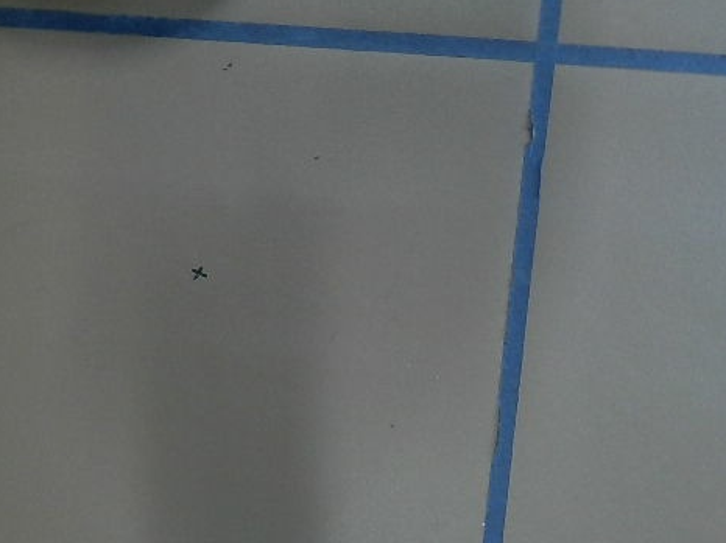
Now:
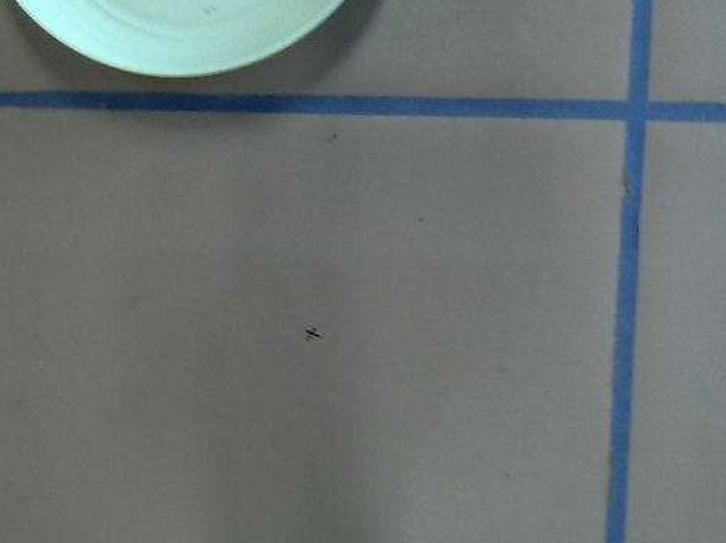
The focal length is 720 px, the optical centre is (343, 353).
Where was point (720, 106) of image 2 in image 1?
[632, 52]
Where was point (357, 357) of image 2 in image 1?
[246, 299]
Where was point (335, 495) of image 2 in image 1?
[219, 441]
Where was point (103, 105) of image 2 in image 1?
out of view
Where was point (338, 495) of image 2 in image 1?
[222, 441]
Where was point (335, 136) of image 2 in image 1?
[230, 64]
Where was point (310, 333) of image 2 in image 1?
[196, 272]
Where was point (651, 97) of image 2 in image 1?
[562, 39]
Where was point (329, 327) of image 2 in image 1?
[216, 266]
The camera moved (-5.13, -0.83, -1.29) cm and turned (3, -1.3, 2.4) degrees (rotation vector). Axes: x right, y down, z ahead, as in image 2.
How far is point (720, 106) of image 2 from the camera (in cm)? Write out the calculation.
In image 1: (632, 52)
Lens distortion: small
Corrected for the turn = (632, 52) rotated by (-3, 1.3, -2.4) degrees = (633, 81)
Disparity in x = 633 - 720 = -87 px
Pixels from centre = 633 - 343 = 290 px
Depth = (focal length * move right - pixels from centre * move ahead) / disparity = (720 * (-5.13) - 290 * (-1.29)) / (-87) = (-3693.6 - (-374.1)) / (-87) = -3319.5 / (-87) = 38.2 cm
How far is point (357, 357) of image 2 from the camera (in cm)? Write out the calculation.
In image 1: (246, 299)
Lens distortion: small
Corrected for the turn = (246, 299) rotated by (-3, 1.3, -2.4) degrees = (261, 341)
Disparity in x = 261 - 357 = -96 px
Pixels from centre = 261 - 343 = -82 px
Depth = (focal length * move right - pixels from centre * move ahead) / disparity = (720 * (-5.13) - (-82) * (-1.29)) / (-96) = (-3693.6 - 105.78) / (-96) = -3799.38 / (-96) = 39.6 cm
